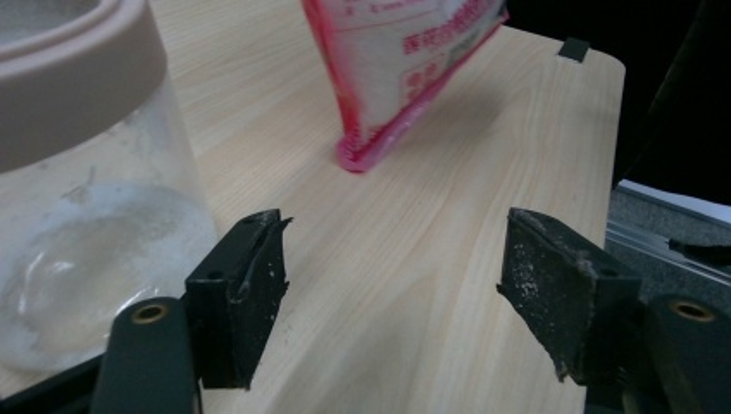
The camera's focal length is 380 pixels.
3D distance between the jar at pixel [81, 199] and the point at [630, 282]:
10.8 cm.
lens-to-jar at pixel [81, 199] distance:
7.8 cm.
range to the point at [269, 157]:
18.8 cm.
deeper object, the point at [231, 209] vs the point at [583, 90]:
The point at [583, 90].
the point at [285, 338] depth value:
12.6 cm.
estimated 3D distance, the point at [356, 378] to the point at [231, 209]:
8.9 cm.
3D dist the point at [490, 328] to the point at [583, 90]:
22.1 cm.
